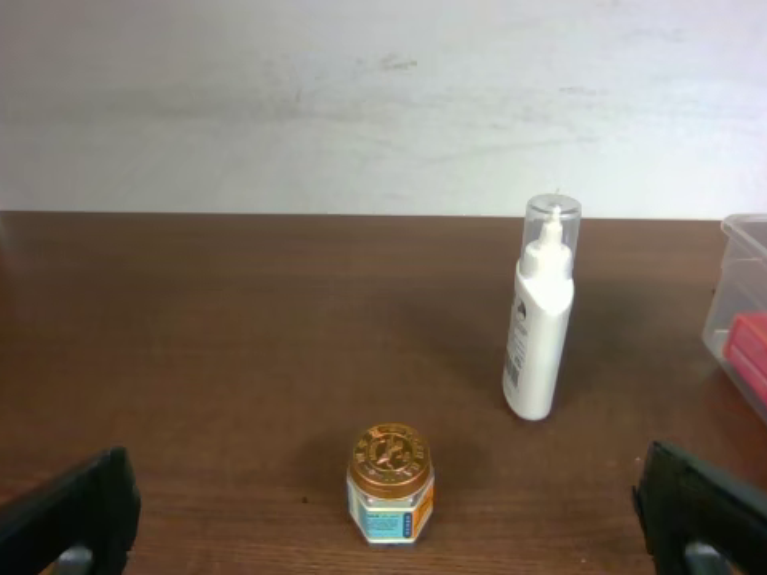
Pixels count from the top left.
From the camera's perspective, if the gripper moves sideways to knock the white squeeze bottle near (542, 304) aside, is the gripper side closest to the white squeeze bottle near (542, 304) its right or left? right
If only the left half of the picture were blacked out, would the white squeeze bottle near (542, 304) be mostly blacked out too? no
